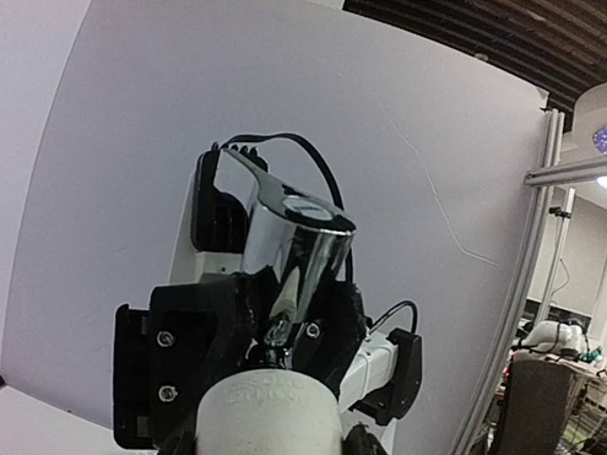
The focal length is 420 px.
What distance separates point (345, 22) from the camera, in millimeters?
About 783 mm
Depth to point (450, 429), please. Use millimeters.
About 817 mm
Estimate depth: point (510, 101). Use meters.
About 0.813 m
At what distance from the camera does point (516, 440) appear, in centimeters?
About 124.4 cm
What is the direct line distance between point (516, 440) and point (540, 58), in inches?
About 93.3 in
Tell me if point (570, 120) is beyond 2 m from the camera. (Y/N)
Y
